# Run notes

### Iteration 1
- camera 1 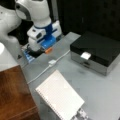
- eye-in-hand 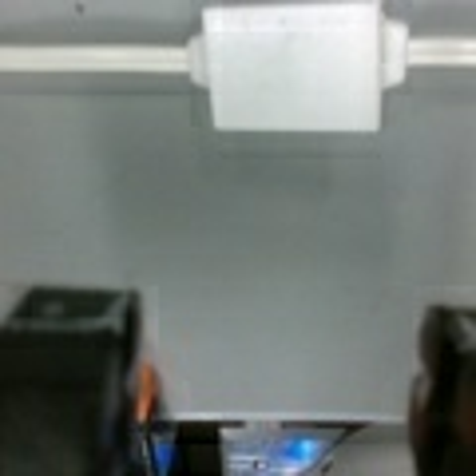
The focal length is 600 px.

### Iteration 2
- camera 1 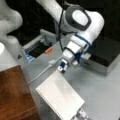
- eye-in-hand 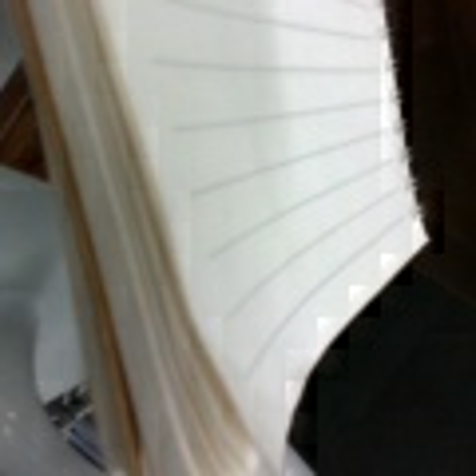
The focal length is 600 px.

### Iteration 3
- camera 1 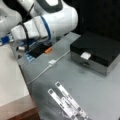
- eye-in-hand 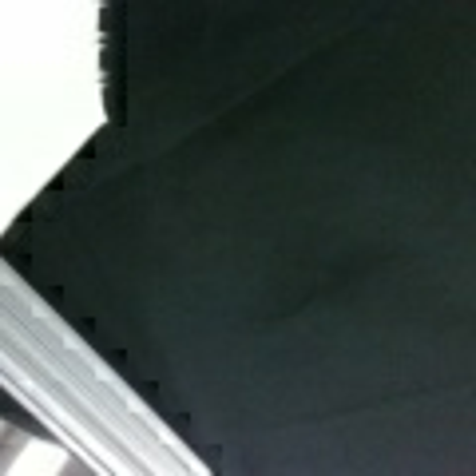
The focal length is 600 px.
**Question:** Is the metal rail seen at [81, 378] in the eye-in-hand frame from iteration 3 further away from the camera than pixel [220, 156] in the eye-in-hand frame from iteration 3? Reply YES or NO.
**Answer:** NO.

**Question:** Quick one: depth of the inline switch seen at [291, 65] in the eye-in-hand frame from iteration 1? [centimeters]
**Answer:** 15.0 centimetres.

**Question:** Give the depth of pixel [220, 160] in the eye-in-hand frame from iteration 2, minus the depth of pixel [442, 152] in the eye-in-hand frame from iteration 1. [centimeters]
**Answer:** -9.7 centimetres.

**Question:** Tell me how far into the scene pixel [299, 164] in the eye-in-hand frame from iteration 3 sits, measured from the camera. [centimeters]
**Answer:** 48.7 centimetres.

